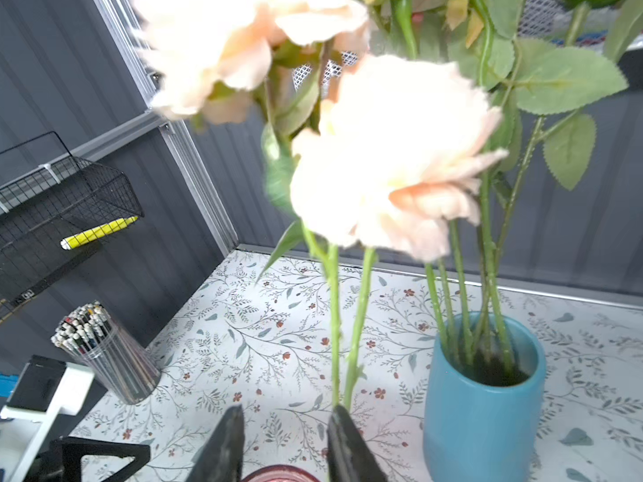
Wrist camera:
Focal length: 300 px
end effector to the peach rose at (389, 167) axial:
22 millimeters.
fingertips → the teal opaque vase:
202 millimeters.
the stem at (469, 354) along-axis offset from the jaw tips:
125 millimeters.
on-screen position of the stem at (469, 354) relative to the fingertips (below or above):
Above.
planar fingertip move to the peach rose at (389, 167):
27 millimeters to the right / 71 millimeters up.
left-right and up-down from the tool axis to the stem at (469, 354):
148 millimeters to the right / 92 millimeters down.
